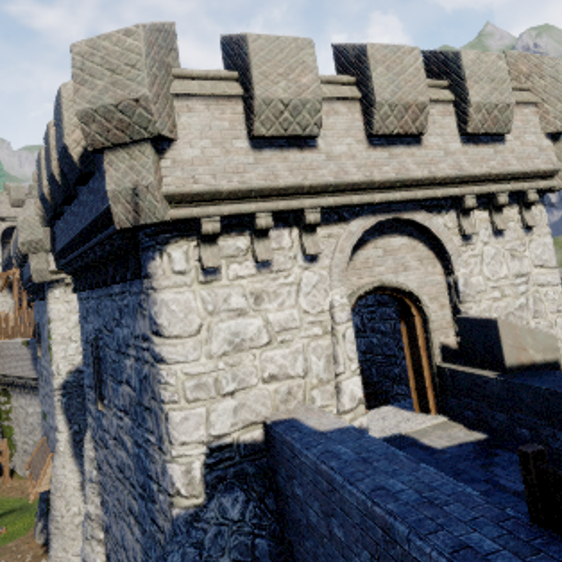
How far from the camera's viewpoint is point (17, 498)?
4221cm

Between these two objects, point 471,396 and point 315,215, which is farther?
point 471,396

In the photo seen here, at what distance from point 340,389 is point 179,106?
5807 mm

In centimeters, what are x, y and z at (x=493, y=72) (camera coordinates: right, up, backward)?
(471, 463, -1198)

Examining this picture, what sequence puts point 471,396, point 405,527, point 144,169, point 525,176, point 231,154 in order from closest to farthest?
point 405,527 → point 144,169 → point 231,154 → point 471,396 → point 525,176

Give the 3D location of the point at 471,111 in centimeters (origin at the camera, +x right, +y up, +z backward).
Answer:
(409, 364, -1173)

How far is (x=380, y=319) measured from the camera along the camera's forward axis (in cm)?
1784

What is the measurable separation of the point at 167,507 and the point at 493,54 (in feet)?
36.2

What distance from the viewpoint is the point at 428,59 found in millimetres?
12510

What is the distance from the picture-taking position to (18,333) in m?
46.3

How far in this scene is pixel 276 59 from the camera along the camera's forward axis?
9607mm

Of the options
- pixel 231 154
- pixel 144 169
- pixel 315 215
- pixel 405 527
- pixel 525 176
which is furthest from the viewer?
pixel 525 176

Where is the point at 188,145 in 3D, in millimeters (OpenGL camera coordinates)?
(-1546, 2300, -9395)

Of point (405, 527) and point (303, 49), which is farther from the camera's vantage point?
point (303, 49)

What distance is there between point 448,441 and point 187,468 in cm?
463

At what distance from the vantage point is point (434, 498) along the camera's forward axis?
603 centimetres

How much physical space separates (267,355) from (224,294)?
4.35 ft

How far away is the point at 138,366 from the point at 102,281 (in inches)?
104

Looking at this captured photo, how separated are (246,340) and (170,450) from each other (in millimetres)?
2068

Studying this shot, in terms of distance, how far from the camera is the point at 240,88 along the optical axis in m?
9.80

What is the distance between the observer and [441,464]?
9.80m

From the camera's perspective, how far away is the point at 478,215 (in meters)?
12.9
